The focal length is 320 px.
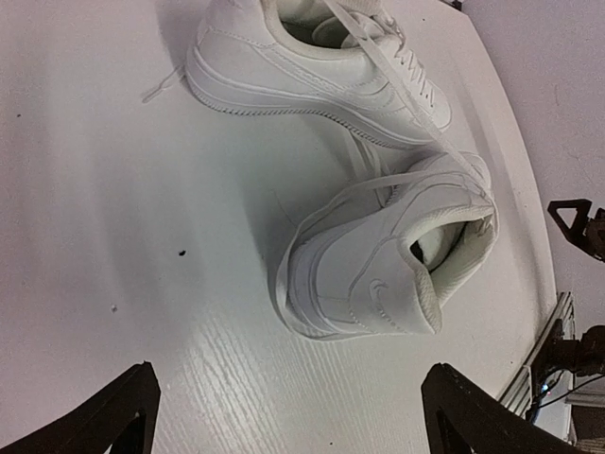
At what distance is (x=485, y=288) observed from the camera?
1.246ft

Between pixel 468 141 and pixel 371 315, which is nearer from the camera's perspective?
pixel 371 315

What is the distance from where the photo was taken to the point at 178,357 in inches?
7.46

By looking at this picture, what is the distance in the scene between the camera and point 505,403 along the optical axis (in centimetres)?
36.8

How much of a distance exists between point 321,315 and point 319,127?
0.535 feet

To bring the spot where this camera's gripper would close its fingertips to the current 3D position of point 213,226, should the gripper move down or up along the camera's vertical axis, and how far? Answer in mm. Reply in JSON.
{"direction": "up", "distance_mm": 48}

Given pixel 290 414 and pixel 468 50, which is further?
pixel 468 50

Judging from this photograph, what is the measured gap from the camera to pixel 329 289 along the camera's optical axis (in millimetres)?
203

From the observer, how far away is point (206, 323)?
203mm

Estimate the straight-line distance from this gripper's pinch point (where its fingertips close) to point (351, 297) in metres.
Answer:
0.104

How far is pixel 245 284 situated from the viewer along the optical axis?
8.75 inches

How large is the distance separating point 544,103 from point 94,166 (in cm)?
79.7

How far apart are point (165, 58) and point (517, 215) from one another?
0.573m

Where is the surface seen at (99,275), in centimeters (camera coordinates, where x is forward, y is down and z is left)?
(17.5, 3.4, 12.2)

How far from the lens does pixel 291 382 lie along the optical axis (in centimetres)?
22.5

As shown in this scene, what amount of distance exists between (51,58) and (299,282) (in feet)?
0.833

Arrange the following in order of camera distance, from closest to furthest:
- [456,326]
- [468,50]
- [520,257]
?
1. [456,326]
2. [520,257]
3. [468,50]

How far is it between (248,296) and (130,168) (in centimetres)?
12.0

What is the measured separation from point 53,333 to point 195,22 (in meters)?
0.265

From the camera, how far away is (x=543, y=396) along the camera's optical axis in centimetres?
43.3

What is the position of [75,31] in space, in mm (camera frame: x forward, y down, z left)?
(183, -150, 174)

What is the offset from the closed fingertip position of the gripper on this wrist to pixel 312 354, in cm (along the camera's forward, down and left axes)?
(14.4, 5.2, -1.4)

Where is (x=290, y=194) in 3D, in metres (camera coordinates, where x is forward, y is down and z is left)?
(0.253, -0.021, 0.003)

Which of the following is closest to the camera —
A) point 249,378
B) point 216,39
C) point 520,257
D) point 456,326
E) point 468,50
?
point 216,39

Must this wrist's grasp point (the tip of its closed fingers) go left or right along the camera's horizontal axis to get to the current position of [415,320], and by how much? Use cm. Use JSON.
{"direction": "right", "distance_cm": 6.7}

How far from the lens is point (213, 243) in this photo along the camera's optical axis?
216 millimetres

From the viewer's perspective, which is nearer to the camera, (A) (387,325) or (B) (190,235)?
(A) (387,325)
